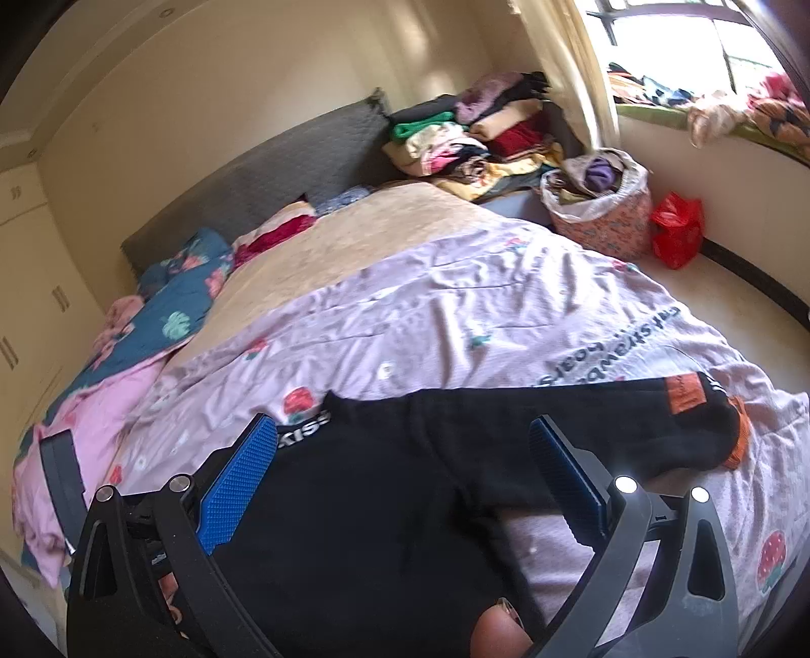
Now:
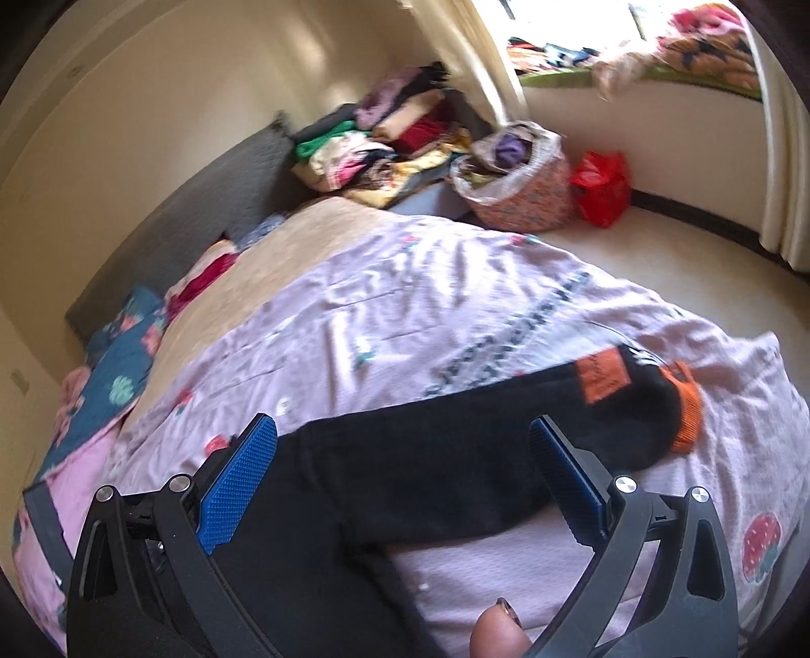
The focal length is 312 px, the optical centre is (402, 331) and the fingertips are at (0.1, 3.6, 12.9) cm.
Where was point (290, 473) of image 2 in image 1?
[396, 436]
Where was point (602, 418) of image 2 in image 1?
[682, 425]
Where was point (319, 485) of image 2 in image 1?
[432, 449]
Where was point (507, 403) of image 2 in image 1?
[611, 402]
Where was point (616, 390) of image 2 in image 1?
[695, 406]
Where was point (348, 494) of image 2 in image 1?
[464, 461]
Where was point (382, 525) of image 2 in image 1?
[503, 491]
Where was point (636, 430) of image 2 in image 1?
[707, 439]
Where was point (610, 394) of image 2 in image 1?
[690, 408]
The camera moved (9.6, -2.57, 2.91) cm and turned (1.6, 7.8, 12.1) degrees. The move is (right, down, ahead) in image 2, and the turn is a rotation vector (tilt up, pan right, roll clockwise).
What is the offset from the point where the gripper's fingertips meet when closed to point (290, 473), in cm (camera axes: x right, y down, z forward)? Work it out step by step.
Match in image 1: (396, 436)
Lens distortion: too large to triangulate
Estimated depth ≈ 29.0 cm
Right of the camera ≈ -11.8 cm
Down from the camera ≈ 15.0 cm
From the fingertips = (right, down, depth) - fingertips = (-11.8, 15.0, 29.0) - (0.1, 3.6, 12.9) = (-11.9, 11.4, 16.1) cm
Between the fingers? no
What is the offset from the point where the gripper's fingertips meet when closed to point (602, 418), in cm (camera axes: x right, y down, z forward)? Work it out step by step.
Match in image 1: (682, 425)
Lens distortion: too large to triangulate
Estimated depth ≈ 19.4 cm
Right of the camera ≈ 15.2 cm
Down from the camera ≈ 6.6 cm
From the fingertips = (right, down, depth) - fingertips = (15.2, 6.6, 19.4) - (0.1, 3.6, 12.9) = (15.1, 3.0, 6.5) cm
Between the fingers? no
